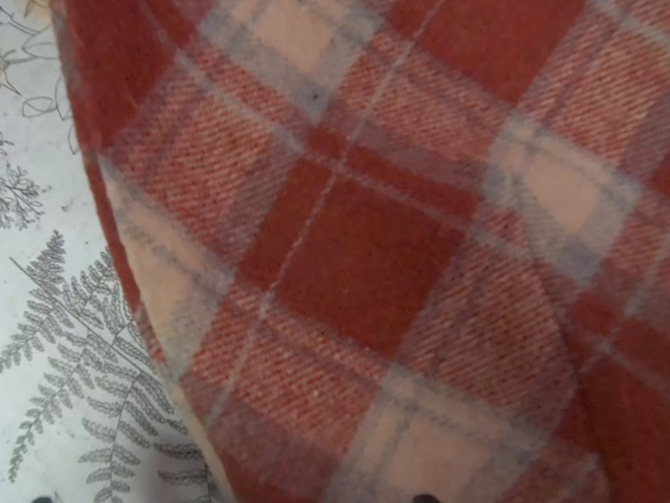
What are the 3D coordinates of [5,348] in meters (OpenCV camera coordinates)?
(-0.101, 0.028, 0.106)

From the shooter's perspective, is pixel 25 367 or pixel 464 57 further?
pixel 464 57

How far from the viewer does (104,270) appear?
0.384 ft

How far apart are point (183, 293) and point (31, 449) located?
65 millimetres

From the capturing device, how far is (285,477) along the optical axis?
12.2cm

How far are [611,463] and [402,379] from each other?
0.07 metres

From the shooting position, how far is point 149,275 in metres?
0.12

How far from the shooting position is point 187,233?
0.12 meters

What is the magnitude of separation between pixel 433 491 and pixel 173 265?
0.10 m

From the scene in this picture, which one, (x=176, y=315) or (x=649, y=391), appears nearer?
(x=176, y=315)

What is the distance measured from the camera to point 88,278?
0.379 ft

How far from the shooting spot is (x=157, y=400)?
116mm

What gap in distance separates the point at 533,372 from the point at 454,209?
0.173ft

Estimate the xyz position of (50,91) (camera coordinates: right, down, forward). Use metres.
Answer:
(-0.091, -0.048, 0.120)

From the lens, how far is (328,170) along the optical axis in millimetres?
131

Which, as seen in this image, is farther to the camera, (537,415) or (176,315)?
(537,415)

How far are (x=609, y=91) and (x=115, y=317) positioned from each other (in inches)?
6.49

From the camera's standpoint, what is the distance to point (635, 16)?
159 millimetres

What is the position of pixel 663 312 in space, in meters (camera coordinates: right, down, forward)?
(0.094, 0.019, 0.151)

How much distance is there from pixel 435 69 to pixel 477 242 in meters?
0.05

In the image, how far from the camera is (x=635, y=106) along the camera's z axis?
0.16 metres
